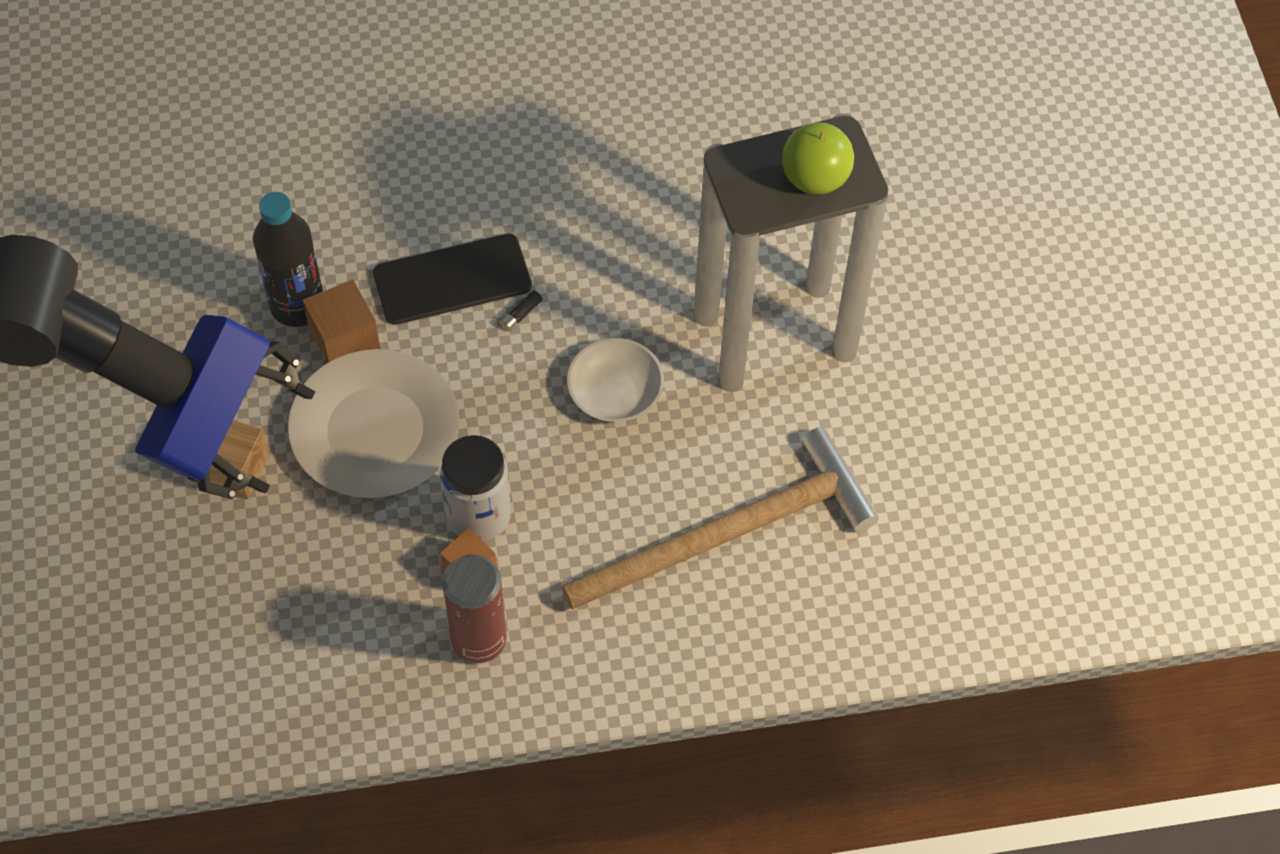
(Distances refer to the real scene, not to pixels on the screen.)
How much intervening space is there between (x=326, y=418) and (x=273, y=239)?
189 mm

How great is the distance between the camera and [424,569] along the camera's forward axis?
209.5 centimetres

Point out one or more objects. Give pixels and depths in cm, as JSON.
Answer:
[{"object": "hammer", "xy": [738, 523], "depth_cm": 209.7}, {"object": "can", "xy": [475, 608], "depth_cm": 193.6}]

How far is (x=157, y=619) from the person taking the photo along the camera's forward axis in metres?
2.07

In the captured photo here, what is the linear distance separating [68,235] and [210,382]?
0.65 metres

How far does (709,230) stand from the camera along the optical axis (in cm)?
208.4

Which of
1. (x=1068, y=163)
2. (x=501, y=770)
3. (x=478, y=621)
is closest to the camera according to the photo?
(x=478, y=621)

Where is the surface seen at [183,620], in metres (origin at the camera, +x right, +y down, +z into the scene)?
(-0.434, 0.184, 2.066)

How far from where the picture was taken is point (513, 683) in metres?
2.04

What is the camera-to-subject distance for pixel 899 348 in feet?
7.30

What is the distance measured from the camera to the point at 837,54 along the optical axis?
241.1 cm

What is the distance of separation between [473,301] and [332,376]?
16.7 cm

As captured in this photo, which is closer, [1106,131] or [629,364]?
[629,364]

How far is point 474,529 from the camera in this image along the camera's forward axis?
2.08 meters

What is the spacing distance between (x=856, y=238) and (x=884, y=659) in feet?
1.31

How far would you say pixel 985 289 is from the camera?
7.421 feet

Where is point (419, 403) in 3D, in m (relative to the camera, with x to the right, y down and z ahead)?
(-0.221, -0.024, 2.179)

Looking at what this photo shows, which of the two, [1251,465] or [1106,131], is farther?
[1106,131]
